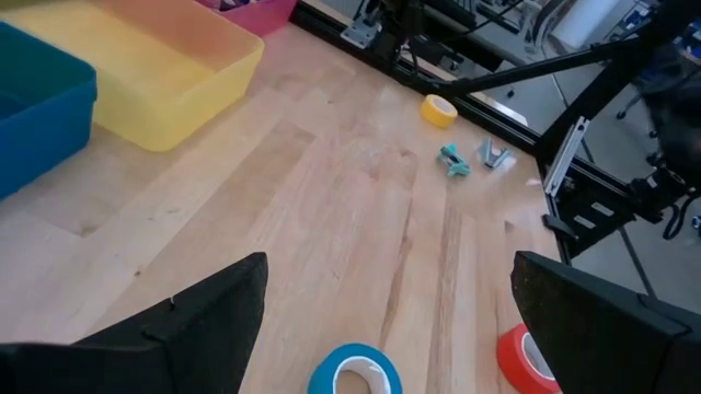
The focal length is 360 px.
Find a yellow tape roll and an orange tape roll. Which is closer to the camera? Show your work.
Yellow tape roll: pixel (439, 113), depth ≈ 58.7 cm
Orange tape roll: pixel (524, 367), depth ≈ 30.5 cm
Depths: 30.5 < 58.7
Closer: orange tape roll
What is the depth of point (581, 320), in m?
0.08
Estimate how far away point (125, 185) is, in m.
0.29
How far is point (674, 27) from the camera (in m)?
0.51
